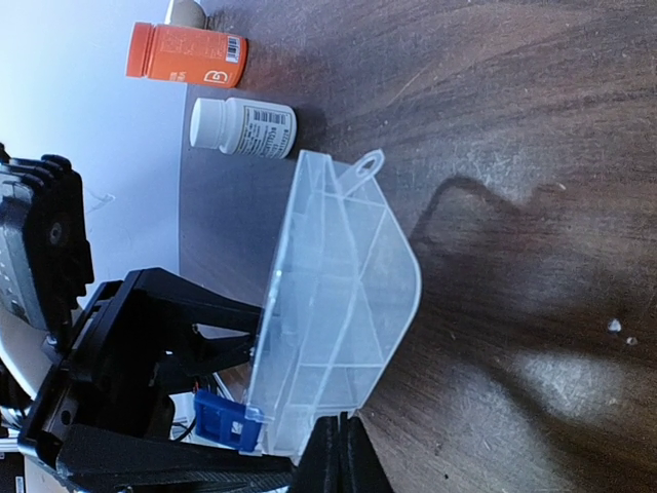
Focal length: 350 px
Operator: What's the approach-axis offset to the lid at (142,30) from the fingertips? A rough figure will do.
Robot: 8 in in the pointing direction.
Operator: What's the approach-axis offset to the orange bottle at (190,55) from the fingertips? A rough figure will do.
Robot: 9 in in the pointing direction.
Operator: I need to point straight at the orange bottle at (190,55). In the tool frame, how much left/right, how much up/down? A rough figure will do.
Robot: It's 5 in to the left and 5 in up.
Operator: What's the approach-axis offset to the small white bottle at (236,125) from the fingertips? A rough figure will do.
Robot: 5 in in the pointing direction.
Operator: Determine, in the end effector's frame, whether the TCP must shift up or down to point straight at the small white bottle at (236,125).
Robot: Shift up.
